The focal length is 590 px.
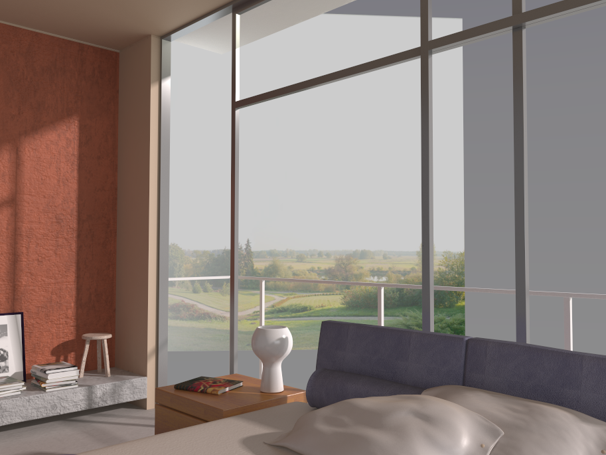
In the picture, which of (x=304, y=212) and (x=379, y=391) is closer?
(x=379, y=391)

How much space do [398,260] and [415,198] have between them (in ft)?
8.10

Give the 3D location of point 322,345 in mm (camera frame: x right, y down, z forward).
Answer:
(98, 601, 2992)

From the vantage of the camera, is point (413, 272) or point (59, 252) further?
point (413, 272)

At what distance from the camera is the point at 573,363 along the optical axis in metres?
2.11

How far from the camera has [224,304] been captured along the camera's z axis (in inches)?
854

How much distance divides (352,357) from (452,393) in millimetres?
699

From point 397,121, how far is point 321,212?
4.55 meters

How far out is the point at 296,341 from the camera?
21.9m

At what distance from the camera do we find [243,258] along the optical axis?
21.8m

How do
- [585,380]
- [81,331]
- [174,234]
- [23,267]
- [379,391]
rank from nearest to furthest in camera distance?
[585,380] → [379,391] → [23,267] → [81,331] → [174,234]

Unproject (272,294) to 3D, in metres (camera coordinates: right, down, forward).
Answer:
(-1.13, 2.49, 21.86)

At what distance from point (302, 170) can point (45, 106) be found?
56.9ft

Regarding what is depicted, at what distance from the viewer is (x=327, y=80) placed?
3.68m

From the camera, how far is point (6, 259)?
471 cm

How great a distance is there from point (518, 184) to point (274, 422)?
1560 millimetres

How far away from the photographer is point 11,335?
4675 mm

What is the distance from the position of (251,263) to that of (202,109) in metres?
6.00

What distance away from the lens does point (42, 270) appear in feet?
16.1

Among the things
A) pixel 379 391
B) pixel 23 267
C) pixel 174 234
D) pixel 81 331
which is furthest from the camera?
pixel 174 234

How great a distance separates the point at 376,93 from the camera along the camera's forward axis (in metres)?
22.5

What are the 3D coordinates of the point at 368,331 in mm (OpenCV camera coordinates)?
(310, 496, 2803)

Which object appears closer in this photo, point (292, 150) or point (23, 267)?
point (23, 267)
